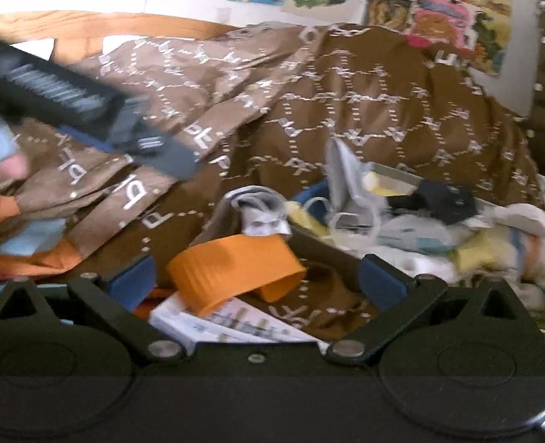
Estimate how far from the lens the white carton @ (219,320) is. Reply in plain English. In camera coordinates, the white carton @ (219,320) has a depth of 6.2 in.
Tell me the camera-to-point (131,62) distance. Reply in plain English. The camera is separated from point (131,62) by 15.1 in.
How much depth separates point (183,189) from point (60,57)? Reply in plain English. The depth of point (60,57) exceeds that of point (183,189) by 6.2 in.
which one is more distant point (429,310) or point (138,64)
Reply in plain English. From the camera's viewpoint, the farther of point (429,310) and point (138,64) is point (138,64).
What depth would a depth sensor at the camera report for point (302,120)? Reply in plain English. The range from the camera to point (302,120) is 16.2 in.
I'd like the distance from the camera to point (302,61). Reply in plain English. From where the picture was taken, point (302,61) is about 20.5 in away.
